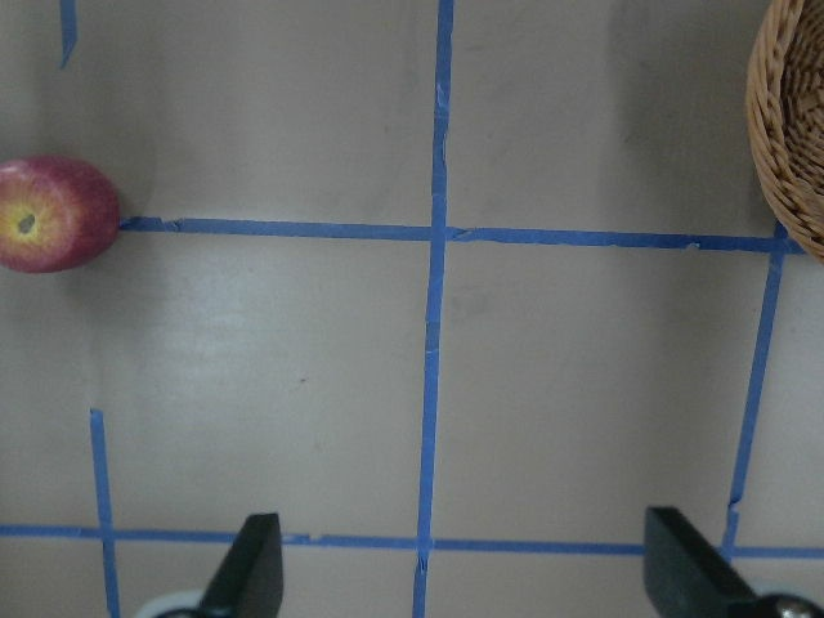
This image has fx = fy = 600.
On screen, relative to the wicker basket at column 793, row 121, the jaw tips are lower.
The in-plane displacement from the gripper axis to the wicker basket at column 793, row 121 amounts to 230 mm right and 152 mm up.
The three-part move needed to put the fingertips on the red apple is 222 mm left, 98 mm up and 203 mm forward.
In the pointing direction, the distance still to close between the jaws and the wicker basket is 240 mm.
